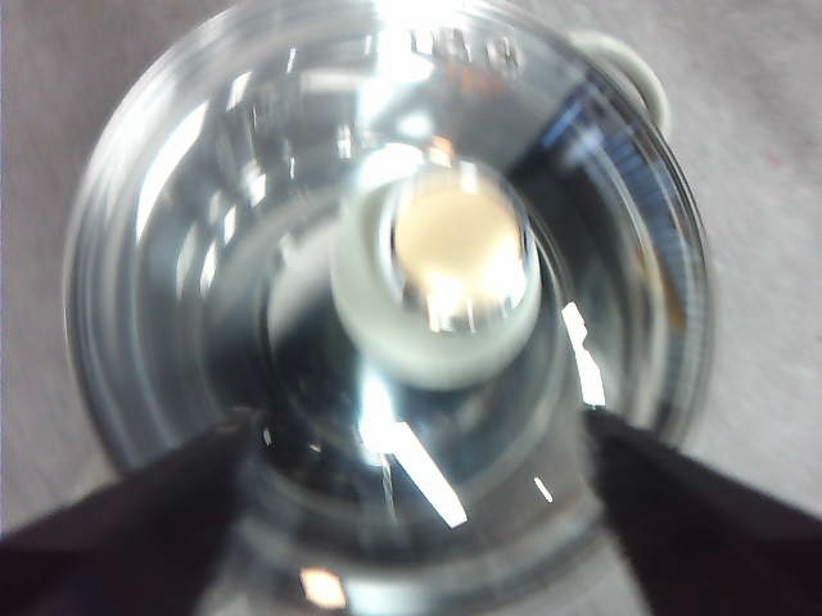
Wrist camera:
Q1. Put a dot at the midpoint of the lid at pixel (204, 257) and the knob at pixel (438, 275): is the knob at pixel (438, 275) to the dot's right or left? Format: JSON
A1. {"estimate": "right"}

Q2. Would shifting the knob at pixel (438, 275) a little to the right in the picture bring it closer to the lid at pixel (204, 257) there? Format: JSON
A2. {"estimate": "no"}

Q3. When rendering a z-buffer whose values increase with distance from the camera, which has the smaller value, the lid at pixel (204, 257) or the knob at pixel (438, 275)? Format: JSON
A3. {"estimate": "the knob"}

